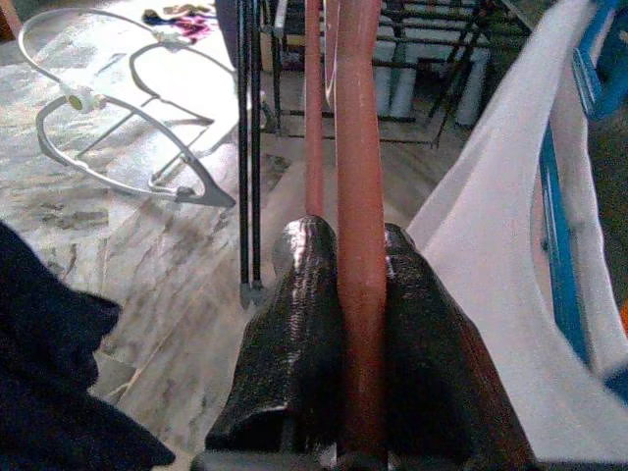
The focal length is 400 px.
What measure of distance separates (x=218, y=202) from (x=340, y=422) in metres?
0.959

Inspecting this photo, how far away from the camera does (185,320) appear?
832 mm

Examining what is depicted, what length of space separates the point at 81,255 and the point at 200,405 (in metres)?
0.467

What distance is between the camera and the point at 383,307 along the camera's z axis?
6.5cm

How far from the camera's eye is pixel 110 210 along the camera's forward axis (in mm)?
1024

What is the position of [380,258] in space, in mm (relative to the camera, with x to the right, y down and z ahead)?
(11, 4, 68)

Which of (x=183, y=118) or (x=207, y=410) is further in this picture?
(x=183, y=118)

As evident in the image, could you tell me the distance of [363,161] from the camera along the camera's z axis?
73 mm

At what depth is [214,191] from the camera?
966mm

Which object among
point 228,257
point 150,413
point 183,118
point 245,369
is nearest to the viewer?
point 245,369

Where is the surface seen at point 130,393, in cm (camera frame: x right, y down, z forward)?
(-33.6, 29.6, 72.9)

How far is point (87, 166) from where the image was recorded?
1.084 meters

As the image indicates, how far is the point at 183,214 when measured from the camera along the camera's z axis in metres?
1.030

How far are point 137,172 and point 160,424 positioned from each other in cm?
70.7

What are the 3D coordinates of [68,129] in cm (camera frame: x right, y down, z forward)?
(-76.4, -32.3, 124.0)

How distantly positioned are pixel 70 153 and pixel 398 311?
1.341m

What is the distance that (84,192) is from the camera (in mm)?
1061

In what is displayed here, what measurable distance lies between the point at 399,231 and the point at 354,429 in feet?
0.126

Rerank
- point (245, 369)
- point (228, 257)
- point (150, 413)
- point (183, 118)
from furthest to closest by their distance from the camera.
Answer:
1. point (183, 118)
2. point (228, 257)
3. point (150, 413)
4. point (245, 369)

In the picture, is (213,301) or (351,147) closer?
(351,147)

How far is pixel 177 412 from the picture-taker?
71.4 centimetres

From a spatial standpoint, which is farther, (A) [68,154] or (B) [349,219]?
(A) [68,154]
